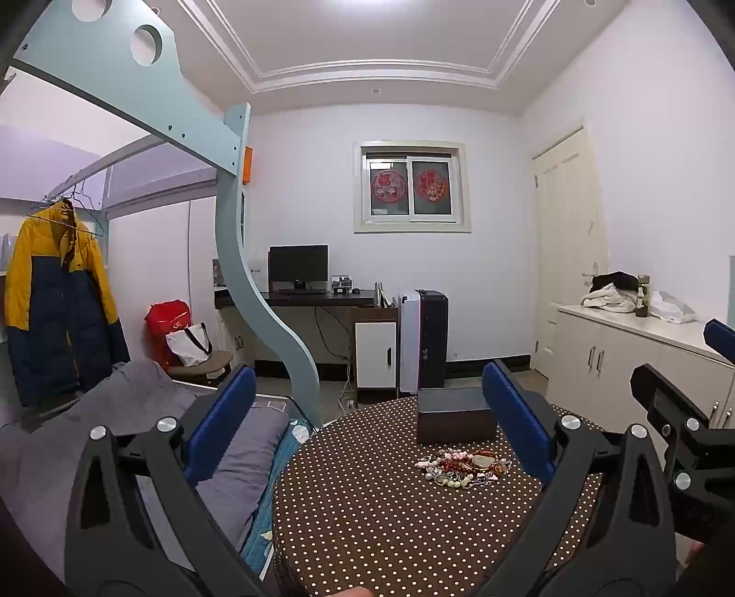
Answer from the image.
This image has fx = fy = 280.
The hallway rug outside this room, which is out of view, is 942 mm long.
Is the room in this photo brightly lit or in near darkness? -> The room is brightly lit.
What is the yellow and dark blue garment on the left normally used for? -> It is a jacket, normally worn to keep a person warm.
Please tell me whether the box at (454, 420) or the brown polka-dot cloth at (367, 514) is farther from the camera. -> The box.
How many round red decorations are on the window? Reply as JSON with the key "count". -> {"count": 2}
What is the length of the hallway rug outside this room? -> The hallway rug is 942 mm long.
